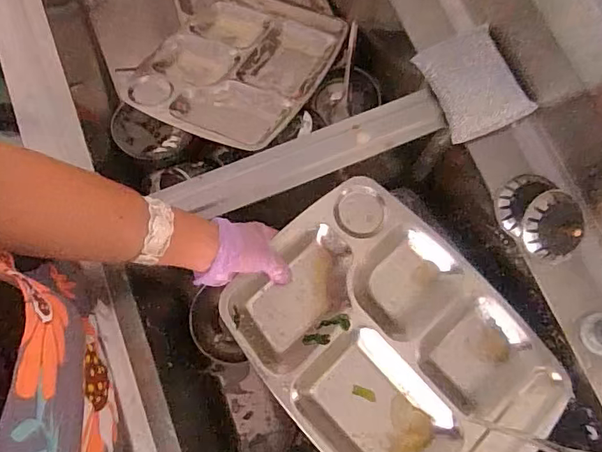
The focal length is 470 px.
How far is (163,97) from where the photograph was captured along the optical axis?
67.1 cm

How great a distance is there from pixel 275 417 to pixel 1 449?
0.545m

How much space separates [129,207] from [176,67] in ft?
1.274

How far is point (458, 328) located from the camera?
0.542 metres

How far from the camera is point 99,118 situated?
75.5 cm

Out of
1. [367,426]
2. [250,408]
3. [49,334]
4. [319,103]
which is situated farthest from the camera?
[319,103]

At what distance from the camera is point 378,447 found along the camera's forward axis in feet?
1.639

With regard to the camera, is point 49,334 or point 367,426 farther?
point 367,426

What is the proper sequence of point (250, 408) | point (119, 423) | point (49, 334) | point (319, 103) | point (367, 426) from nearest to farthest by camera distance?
point (49, 334)
point (119, 423)
point (367, 426)
point (250, 408)
point (319, 103)

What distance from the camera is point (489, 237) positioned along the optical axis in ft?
1.861

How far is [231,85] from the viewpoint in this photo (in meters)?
0.679

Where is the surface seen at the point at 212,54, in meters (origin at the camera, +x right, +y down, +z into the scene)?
(-0.139, -0.267, 0.727)

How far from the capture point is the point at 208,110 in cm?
67.3

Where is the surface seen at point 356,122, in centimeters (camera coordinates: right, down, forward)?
(6.3, -11.8, 54.0)

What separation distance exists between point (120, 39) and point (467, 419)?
2.730ft

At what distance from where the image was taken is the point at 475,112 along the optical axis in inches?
21.01

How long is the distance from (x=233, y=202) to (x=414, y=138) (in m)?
0.219

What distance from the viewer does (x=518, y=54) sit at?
519 millimetres

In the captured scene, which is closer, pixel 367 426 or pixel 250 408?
pixel 367 426

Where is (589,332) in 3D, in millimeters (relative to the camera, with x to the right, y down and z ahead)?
(294, 108, 491)

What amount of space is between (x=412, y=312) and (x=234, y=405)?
325mm

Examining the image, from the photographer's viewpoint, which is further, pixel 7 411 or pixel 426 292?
pixel 426 292

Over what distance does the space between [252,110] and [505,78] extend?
329mm
